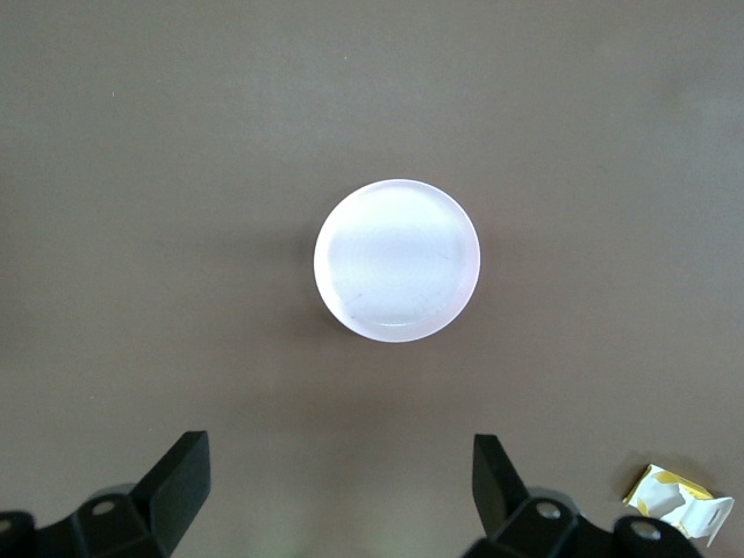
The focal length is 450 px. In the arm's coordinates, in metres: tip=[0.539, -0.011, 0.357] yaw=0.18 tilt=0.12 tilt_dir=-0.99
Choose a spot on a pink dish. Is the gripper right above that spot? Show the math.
Pink dish: at (396, 259)
Spot straight below the gripper: (347, 263)
Error right in the picture ≈ 0.056 m
Error up in the picture ≈ 0.003 m
Picture right, in the arm's axes = (cos(yaw), sin(yaw)) = (cos(0.18), sin(0.18)) = (0.984, 0.179)
Picture up, in the arm's axes = (-sin(yaw), cos(yaw)) = (-0.179, 0.984)
Move = error right · picture right + error up · picture up = 0.056 · (0.984, 0.179) + 0.003 · (-0.179, 0.984) = (0.055, 0.013) m
New position = tip + move = (0.539, -0.011) + (0.055, 0.013) = (0.594, 0.002) m
Length of the move = √(0.055² + 0.013²) = 0.057 m
Lined up (within 0.02 m)? 0.057 ≥ 0.02, so no
